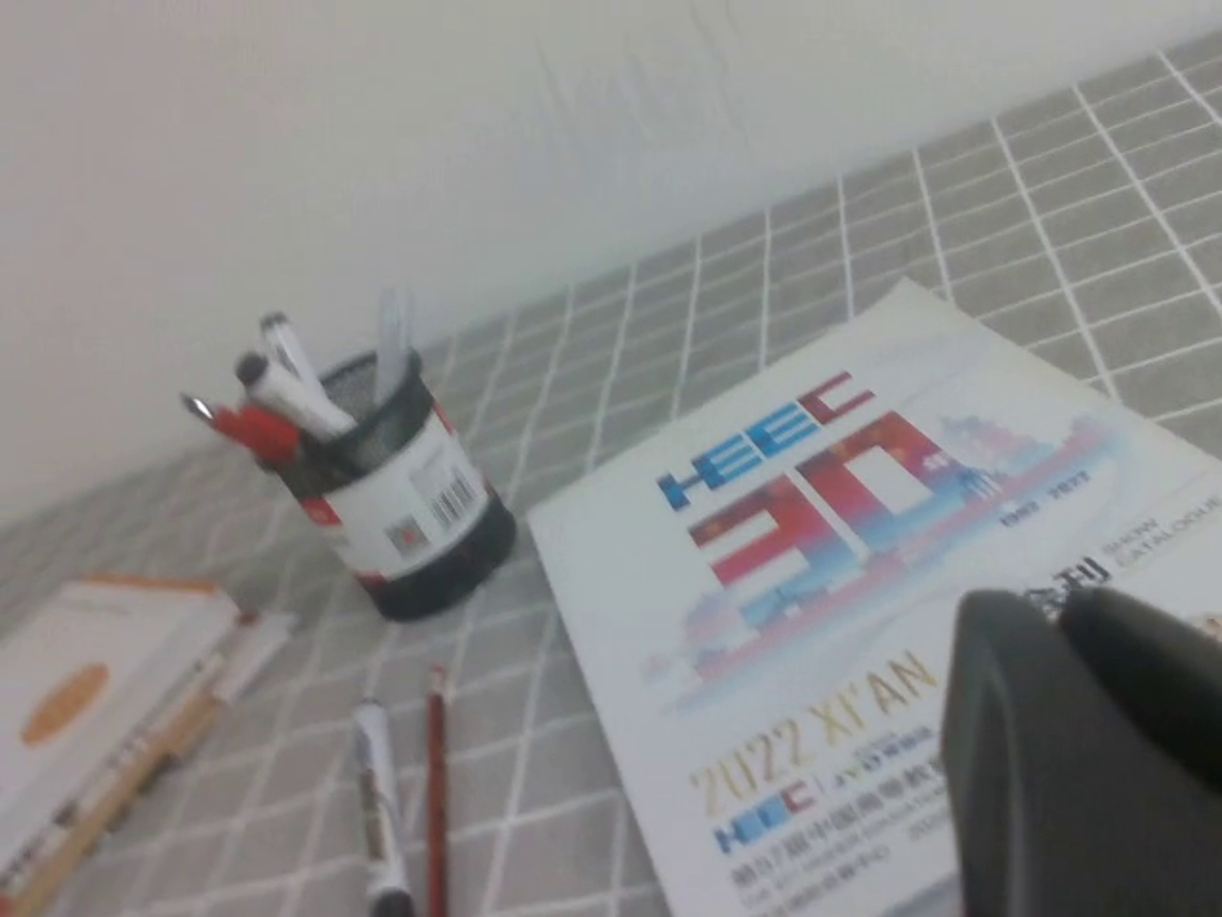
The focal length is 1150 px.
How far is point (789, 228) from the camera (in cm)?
73.0
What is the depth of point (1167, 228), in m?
0.518
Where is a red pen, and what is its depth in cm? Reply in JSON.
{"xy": [252, 425], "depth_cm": 51.6}
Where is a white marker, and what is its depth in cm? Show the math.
Pixel: (273, 386)
Opposite edges: (236, 364), (346, 431)
Apparent size = sqrt((346 - 236)**2 + (431 - 364)**2) = 129 px
Physical size ~ 5.4 cm
Distance from the camera = focal length * physical size / apparent size = 1150 * 5.4 / 129 = 48.1 cm
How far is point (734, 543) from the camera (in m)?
0.447
